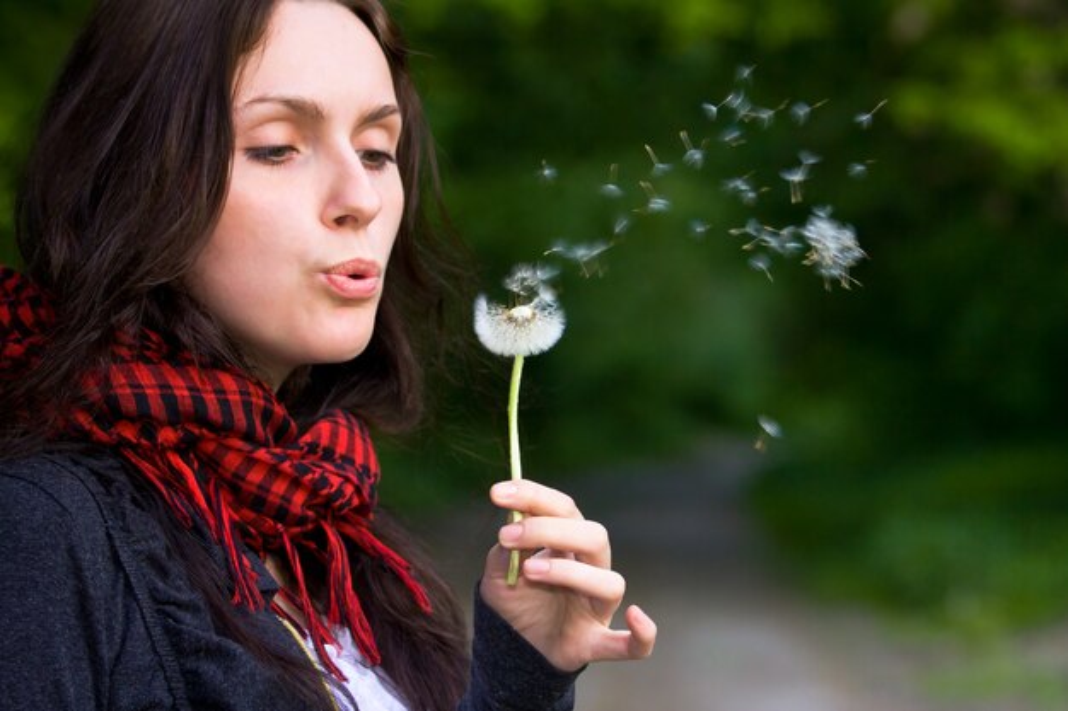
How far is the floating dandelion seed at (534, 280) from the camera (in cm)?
178.7
